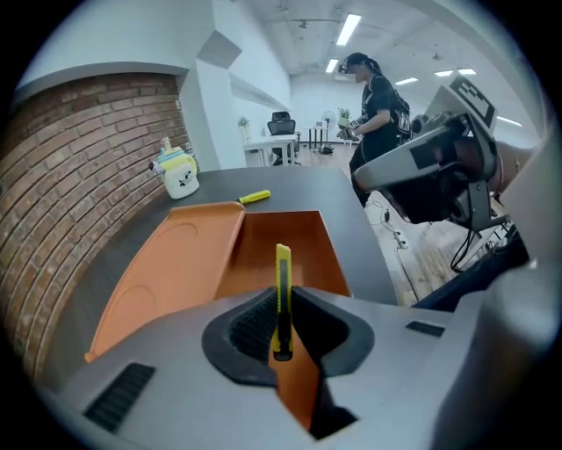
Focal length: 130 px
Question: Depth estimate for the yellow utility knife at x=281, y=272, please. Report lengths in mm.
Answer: 111 millimeters

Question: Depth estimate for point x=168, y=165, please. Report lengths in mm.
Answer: 322 millimeters

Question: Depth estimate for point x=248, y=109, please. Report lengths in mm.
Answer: 1554 millimeters

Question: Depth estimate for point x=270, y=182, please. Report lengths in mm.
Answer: 419 millimeters

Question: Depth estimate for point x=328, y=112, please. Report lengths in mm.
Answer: 3675 millimeters

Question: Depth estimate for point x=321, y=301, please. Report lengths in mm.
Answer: 76 millimeters

